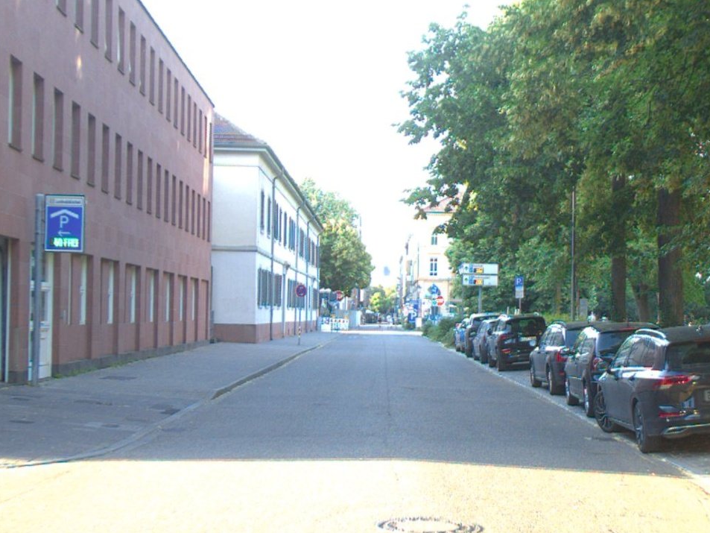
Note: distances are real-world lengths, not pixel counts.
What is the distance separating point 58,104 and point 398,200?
12493 millimetres

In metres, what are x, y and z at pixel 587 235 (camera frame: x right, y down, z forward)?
(9.09, -1.17, 46.69)

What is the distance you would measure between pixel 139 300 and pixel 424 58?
33.4ft

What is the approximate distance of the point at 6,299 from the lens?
72.1 feet

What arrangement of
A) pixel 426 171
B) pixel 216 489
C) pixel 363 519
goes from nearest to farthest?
pixel 363 519 → pixel 216 489 → pixel 426 171

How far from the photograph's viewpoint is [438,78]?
1260 inches

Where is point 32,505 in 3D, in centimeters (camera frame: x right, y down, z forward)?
(-250, 177, 941)

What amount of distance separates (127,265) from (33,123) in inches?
374

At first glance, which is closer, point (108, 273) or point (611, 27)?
point (611, 27)

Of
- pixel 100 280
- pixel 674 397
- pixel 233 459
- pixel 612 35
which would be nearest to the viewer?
pixel 233 459

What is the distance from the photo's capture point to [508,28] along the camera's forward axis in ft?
55.7

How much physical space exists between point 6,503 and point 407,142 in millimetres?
24144

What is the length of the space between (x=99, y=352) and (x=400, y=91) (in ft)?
35.0

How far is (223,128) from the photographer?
55.0 m

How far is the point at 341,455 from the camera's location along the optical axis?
12.9 meters

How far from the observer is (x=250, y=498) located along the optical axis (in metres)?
9.89

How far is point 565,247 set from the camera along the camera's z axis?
148 ft

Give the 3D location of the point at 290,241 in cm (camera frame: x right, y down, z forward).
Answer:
(-380, -138, 7093)

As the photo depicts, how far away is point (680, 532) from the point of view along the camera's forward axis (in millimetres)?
8810

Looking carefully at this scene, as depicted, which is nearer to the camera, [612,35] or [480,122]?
[612,35]

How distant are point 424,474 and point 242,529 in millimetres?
3276

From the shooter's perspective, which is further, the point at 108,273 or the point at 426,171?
the point at 426,171

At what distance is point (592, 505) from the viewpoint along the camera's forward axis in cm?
997
